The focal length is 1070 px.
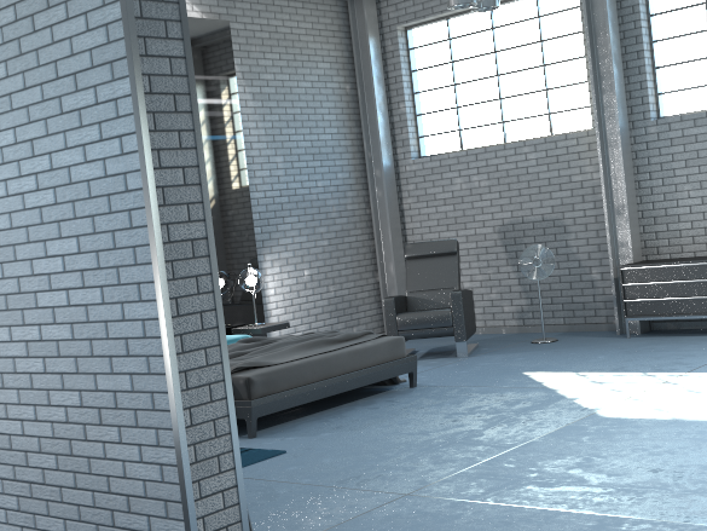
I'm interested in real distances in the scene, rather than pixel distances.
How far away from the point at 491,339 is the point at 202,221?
7.39 m

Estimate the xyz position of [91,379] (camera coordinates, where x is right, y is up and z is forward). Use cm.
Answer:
(-109, -47, 439)

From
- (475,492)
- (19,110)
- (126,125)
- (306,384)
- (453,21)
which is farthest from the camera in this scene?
(453,21)

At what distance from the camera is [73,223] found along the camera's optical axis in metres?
4.36

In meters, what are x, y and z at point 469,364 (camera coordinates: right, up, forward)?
(1.02, -0.88, 9.60)

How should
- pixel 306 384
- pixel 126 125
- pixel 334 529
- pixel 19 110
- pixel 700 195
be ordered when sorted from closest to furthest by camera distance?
1. pixel 126 125
2. pixel 19 110
3. pixel 334 529
4. pixel 306 384
5. pixel 700 195

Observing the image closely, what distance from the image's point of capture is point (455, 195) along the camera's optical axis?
11885mm

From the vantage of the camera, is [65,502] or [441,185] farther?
[441,185]

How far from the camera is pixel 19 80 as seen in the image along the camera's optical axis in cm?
449

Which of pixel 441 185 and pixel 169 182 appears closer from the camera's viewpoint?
pixel 169 182

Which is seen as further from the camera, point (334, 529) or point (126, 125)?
point (334, 529)

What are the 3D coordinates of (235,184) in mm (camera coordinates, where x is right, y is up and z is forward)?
(-1167, 796, 10499)

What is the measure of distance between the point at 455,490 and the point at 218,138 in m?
5.85

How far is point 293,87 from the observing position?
11.5 meters

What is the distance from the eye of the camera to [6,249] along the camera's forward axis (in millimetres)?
4689

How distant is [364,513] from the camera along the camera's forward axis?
5054mm

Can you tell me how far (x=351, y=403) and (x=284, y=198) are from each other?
11.8 ft

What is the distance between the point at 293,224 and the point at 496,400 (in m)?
4.26

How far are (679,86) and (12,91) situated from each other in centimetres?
750

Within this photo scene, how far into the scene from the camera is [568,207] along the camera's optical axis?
11055 mm

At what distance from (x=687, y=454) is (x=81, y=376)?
10.1ft

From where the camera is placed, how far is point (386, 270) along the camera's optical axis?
12314 millimetres

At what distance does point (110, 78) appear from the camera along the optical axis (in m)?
4.11
